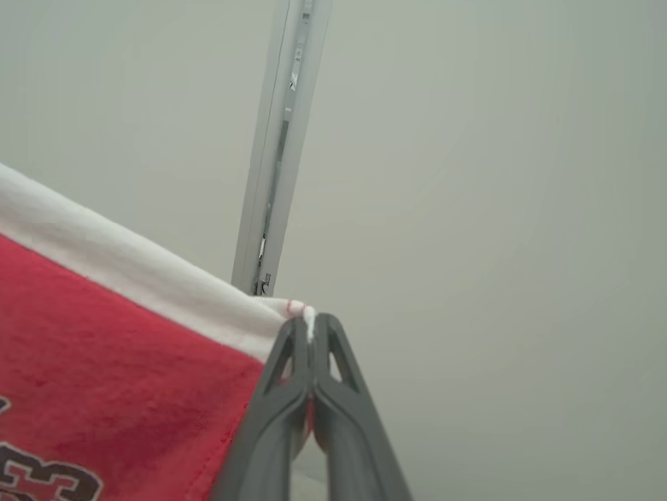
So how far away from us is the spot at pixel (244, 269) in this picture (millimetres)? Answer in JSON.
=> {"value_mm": 668}
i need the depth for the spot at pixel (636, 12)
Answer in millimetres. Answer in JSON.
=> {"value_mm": 503}
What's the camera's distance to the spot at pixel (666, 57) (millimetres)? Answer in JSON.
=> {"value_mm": 503}
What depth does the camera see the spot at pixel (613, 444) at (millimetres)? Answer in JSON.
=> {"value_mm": 569}
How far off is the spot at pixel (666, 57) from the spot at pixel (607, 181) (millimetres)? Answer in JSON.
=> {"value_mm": 152}
